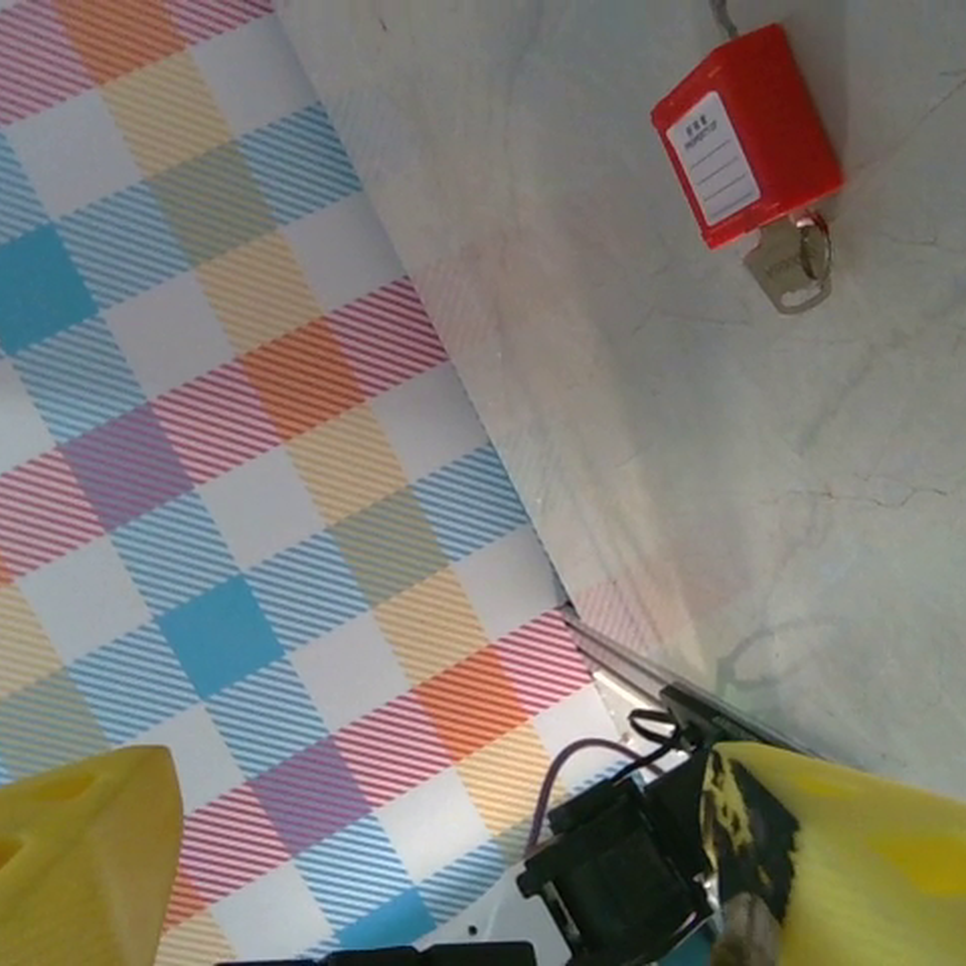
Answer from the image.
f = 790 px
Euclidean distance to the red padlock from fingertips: 0.184 m
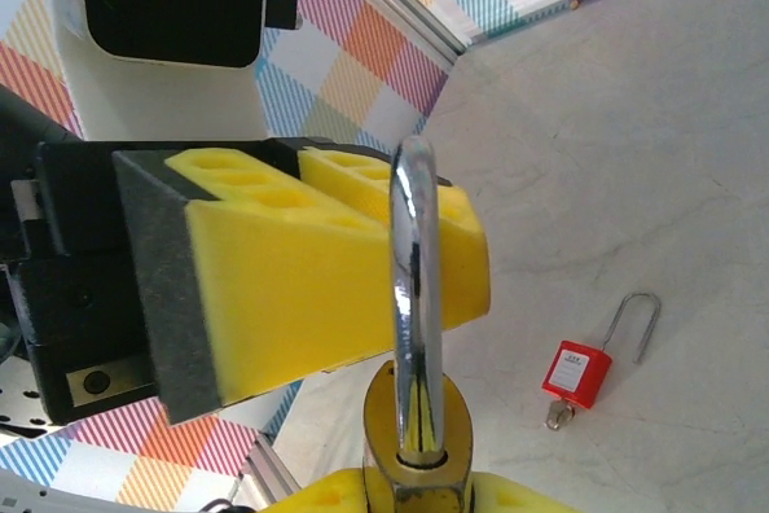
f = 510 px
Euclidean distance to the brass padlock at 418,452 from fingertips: 0.026 m
